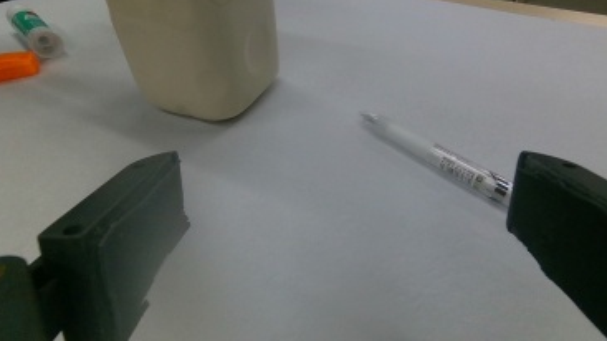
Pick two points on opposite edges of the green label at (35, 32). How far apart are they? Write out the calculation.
Actual span ≈ 2.7 cm
Edges: (24, 45), (45, 22)
Apparent span = √((45 − 24)² + (45 − 22)²) = 31 px
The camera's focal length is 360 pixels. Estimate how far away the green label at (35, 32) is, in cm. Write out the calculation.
Distance from the camera = focal length × actual span ÷ apparent span = 360 × 2.7 ÷ 31 = 31.4 cm
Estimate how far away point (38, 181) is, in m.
0.200
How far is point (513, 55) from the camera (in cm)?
29.2
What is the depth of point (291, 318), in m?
0.137
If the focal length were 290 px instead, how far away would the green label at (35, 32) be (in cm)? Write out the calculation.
Distance from the camera = focal length × actual span ÷ apparent span = 290 × 2.7 ÷ 31 = 25.3 cm
